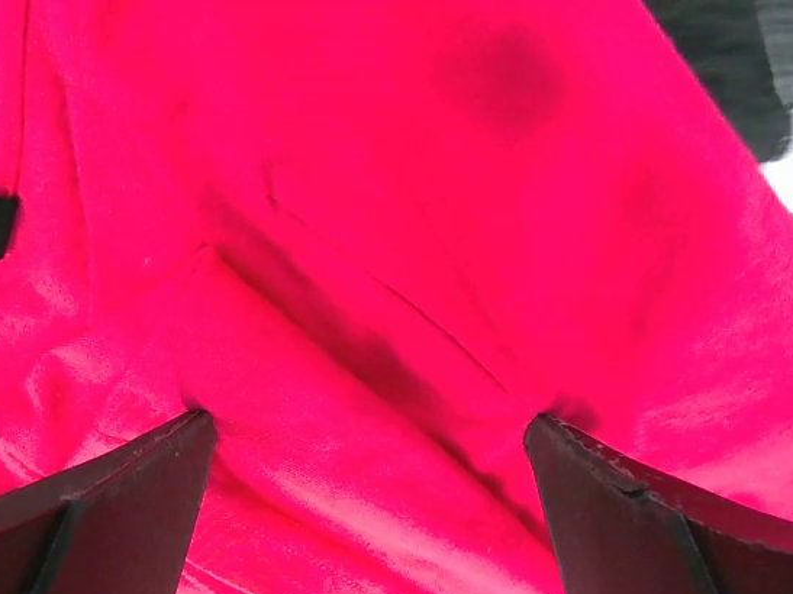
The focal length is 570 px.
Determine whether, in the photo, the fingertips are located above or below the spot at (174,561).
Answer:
above
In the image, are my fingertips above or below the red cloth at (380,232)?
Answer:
below
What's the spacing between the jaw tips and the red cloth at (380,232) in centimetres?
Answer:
5.4 cm
